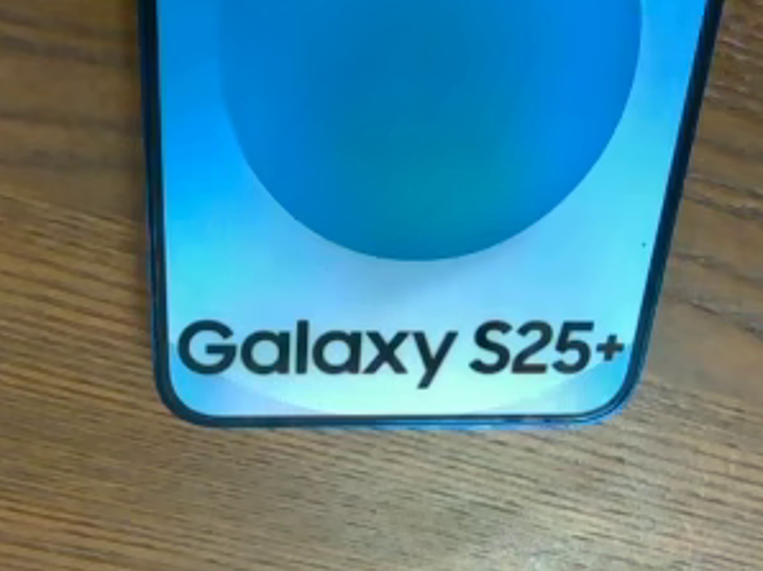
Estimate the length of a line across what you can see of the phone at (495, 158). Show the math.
Actual span ≈ 7.6 cm
Endpoints: (147, 158), (687, 158)
Span in pixels = 687 − 147 = 540 px
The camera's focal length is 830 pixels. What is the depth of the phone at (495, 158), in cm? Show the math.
Depth = focal length × actual span ÷ span in pixels = 830 × 7.6 ÷ 540 = 11.7 cm
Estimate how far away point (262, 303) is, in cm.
12.2
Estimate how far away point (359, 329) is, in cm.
12.5
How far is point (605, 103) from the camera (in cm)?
11.3
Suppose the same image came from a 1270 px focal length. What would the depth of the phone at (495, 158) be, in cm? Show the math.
Depth = focal length × actual span ÷ span in pixels = 1270 × 7.6 ÷ 540 = 17.9 cm
